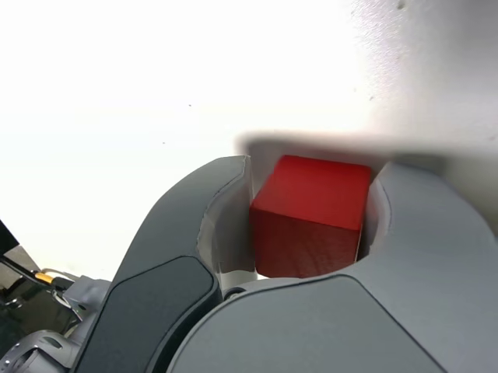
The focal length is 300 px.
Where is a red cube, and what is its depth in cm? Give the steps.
Location: (306, 210)
Edge pixels: (250, 212), (360, 227)
Size in pixels = √((360 − 250)² + (227 − 212)²) = 111 px
Real size ≈ 3.8 cm
Distance = focal length × real size ÷ size in pixels = 300 × 3.8 ÷ 111 = 10.3 cm
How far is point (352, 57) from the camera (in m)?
0.106
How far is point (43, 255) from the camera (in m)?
0.380
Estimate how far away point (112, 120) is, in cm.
17.7
